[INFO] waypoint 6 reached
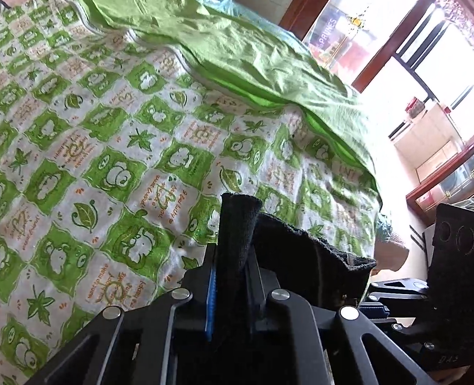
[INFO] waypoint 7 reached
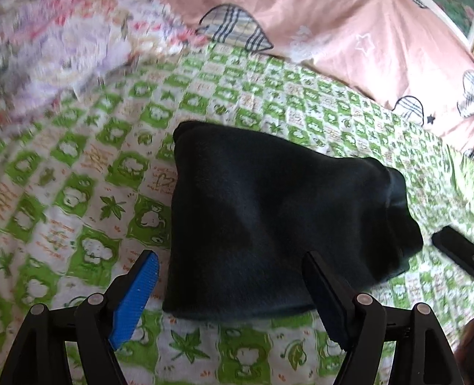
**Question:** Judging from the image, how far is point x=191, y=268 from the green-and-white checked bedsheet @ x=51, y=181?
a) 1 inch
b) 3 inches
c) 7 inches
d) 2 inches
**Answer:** c) 7 inches

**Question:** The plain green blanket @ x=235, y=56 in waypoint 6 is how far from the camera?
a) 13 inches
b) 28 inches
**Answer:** a) 13 inches

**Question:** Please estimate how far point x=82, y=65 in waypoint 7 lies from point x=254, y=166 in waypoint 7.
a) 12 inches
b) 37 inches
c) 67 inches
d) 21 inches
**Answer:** a) 12 inches

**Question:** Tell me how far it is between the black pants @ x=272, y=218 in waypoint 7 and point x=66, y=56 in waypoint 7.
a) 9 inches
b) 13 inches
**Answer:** b) 13 inches

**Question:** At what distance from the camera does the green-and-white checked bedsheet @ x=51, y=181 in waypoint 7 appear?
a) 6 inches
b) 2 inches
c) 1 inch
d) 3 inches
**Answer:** a) 6 inches

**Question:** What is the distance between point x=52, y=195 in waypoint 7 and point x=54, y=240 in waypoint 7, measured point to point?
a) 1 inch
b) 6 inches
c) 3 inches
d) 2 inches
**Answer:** d) 2 inches

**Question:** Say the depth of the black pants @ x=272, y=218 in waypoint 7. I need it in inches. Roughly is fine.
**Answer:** 6 inches

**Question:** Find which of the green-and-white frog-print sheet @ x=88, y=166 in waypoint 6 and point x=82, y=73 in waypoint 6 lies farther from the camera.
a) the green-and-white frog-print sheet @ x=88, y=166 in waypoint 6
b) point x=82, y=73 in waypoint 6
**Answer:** b) point x=82, y=73 in waypoint 6

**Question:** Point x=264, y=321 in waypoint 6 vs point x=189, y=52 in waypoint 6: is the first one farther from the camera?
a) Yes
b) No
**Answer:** b) No

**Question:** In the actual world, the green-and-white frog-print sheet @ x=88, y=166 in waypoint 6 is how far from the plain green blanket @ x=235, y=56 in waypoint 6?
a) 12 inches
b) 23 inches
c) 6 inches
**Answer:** a) 12 inches

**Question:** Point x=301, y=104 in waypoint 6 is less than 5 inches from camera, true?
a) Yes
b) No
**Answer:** b) No

